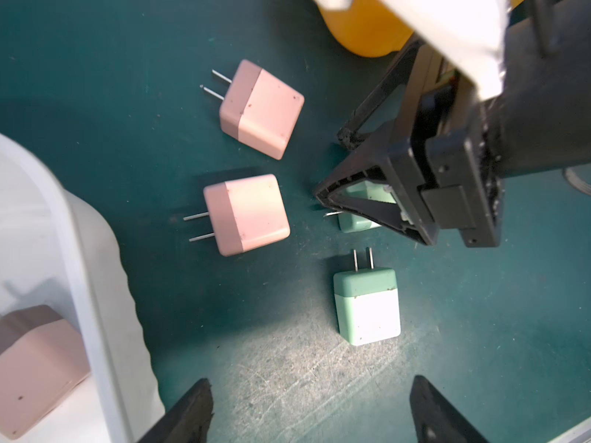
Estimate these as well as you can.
lateral correction for the white bin at (84, 268) (millimeters) ... left by 86
tool tip to the white bin at (84, 268) along axis (millimeters) ... 16
vertical error from the gripper axis to the white bin at (84, 268), wrist view (millimeters) ... up by 35
